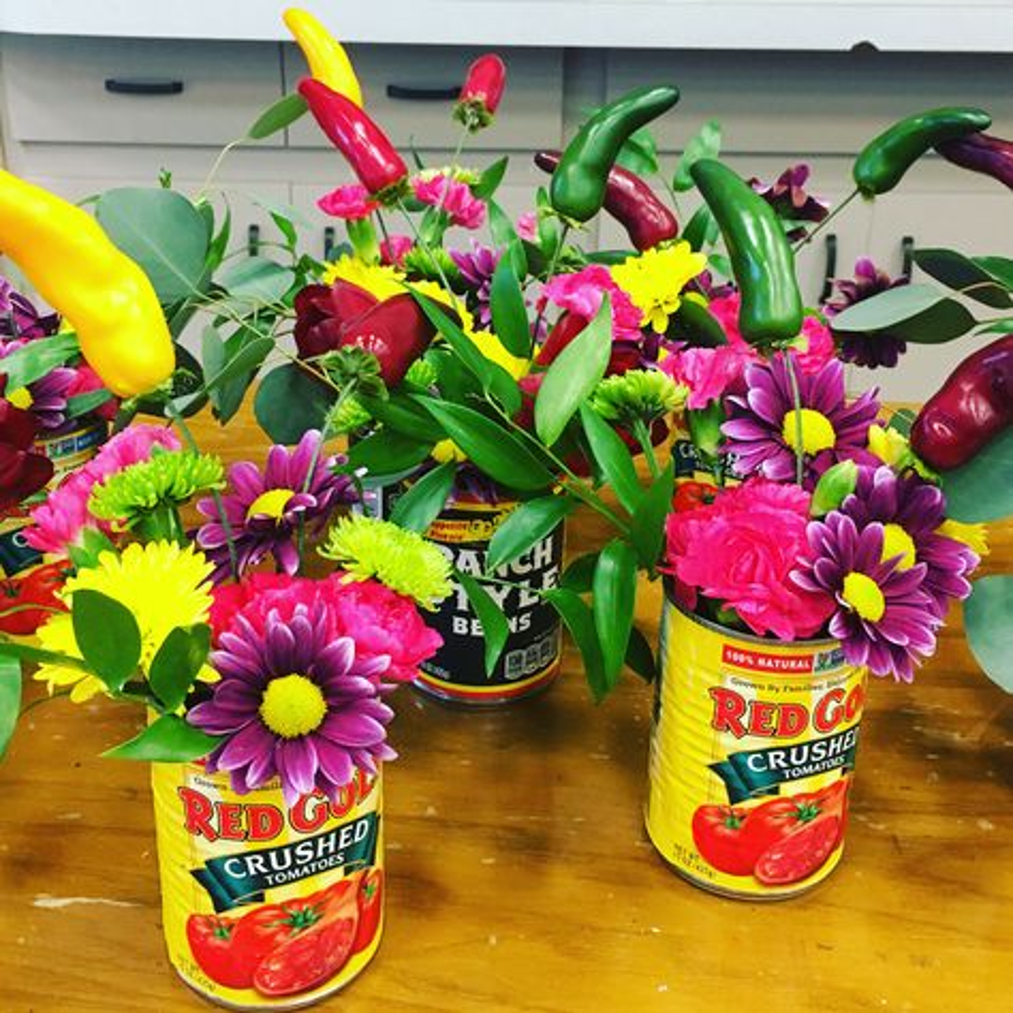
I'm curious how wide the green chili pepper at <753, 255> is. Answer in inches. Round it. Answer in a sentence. A gripper closing on the green chili pepper at <753, 255> needs an opening of about 1 in.
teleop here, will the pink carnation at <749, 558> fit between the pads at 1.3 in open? no
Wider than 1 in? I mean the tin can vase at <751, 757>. yes
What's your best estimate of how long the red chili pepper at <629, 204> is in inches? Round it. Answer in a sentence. The actual length of the red chili pepper at <629, 204> is close to 3 in.
